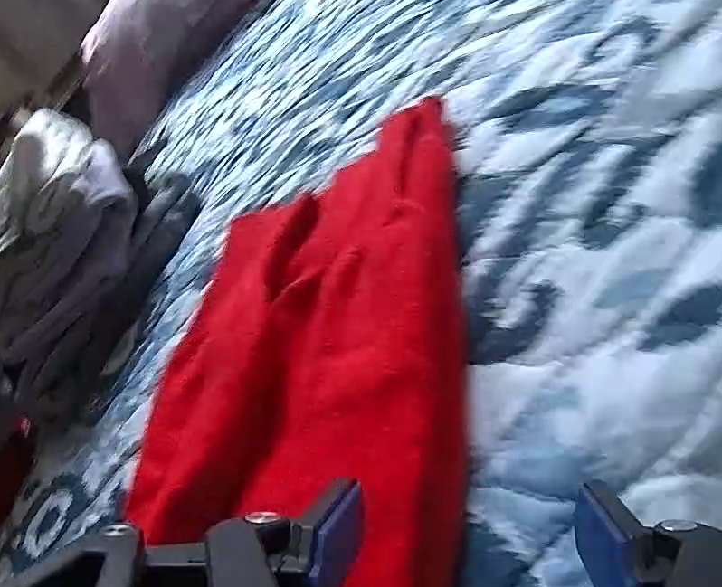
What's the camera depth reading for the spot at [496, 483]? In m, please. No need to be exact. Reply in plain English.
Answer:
Depth: 0.18 m.
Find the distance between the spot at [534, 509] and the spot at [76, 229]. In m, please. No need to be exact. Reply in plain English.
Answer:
~0.45 m
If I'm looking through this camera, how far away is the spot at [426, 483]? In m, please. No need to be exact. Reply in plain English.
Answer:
Estimated at 0.18 m.
